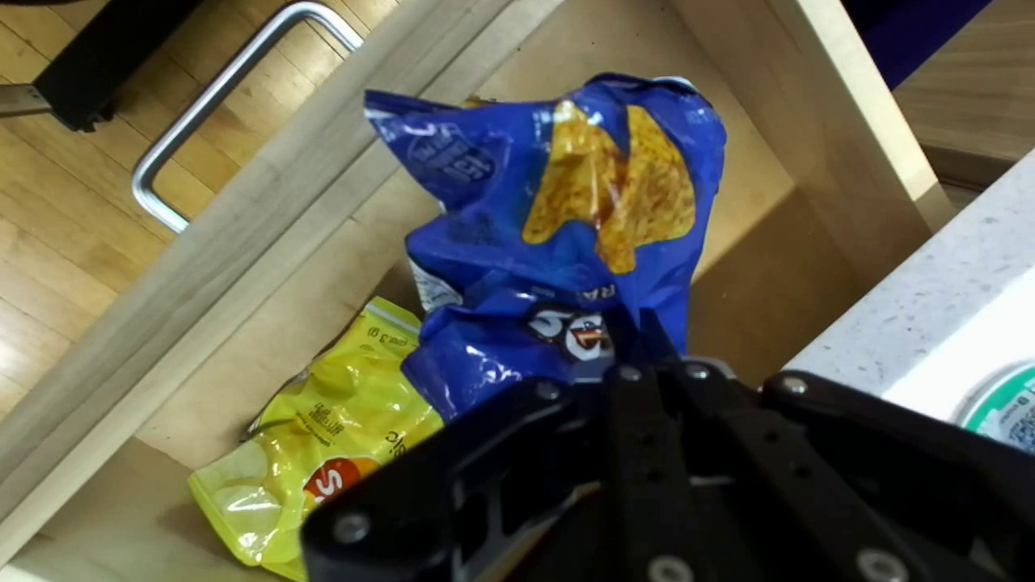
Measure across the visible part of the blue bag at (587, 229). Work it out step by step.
Physical size ≈ 7.6 cm
Edges: (408, 256), (711, 212)
Size in pixels = √((711 − 408)² + (256 − 212)²) = 306 px
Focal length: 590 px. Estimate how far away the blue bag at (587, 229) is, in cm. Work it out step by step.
Depth = focal length × physical size ÷ size in pixels = 590 × 7.6 ÷ 306 = 14.7 cm
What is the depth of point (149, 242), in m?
0.926
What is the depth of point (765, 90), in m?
0.256
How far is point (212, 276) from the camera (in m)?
0.180
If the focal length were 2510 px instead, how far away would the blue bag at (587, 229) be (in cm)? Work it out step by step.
Depth = focal length × physical size ÷ size in pixels = 2510 × 7.6 ÷ 306 = 62.3 cm
